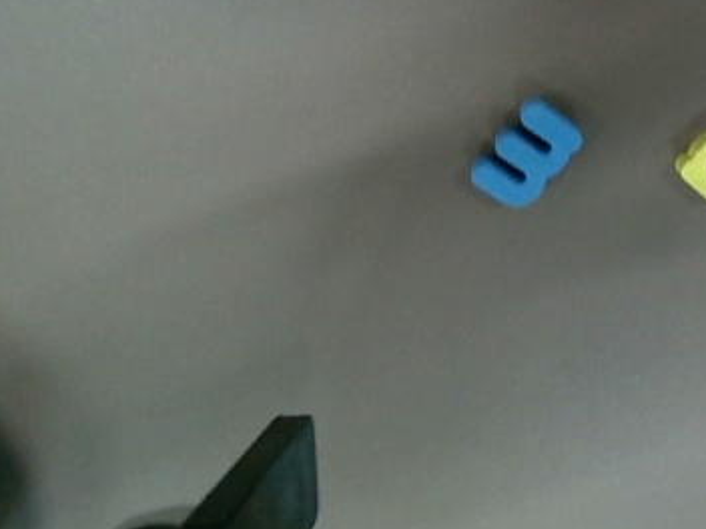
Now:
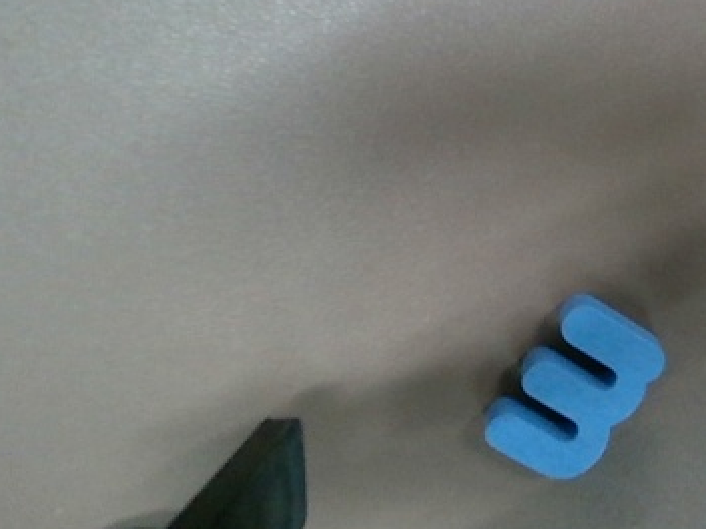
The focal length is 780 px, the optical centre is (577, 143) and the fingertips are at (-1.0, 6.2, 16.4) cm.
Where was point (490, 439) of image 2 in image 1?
[473, 180]
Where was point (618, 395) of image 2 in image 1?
[552, 160]
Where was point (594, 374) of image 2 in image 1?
[539, 146]
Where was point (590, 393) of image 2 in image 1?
[535, 157]
